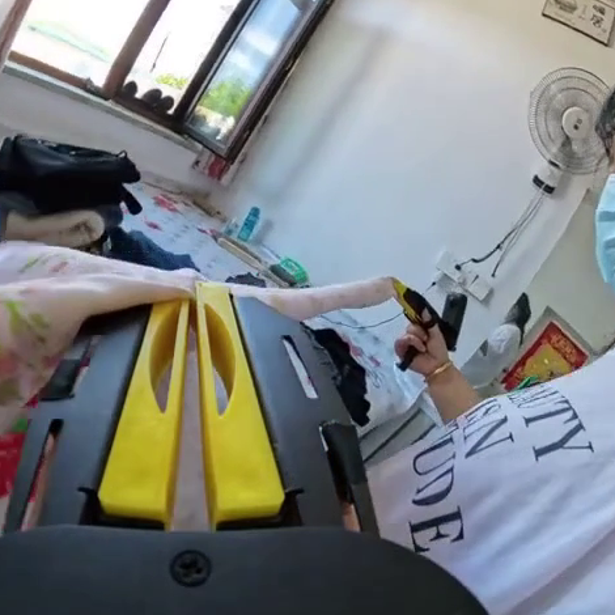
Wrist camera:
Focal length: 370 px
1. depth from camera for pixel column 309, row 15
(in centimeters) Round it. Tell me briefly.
The estimated depth of pixel column 309, row 15 from the camera is 195 cm.
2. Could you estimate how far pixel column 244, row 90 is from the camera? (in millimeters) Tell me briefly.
Pixel column 244, row 90 has a depth from the camera of 2340 mm.
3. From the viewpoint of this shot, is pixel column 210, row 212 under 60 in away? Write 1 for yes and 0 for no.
0
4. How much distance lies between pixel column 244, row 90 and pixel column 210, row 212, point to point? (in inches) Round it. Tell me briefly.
The distance separating pixel column 244, row 90 and pixel column 210, row 212 is roughly 37 in.
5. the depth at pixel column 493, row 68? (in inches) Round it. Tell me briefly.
From the viewpoint of this photo, pixel column 493, row 68 is 74 in away.
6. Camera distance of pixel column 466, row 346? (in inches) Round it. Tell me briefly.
The estimated depth of pixel column 466, row 346 from the camera is 79 in.
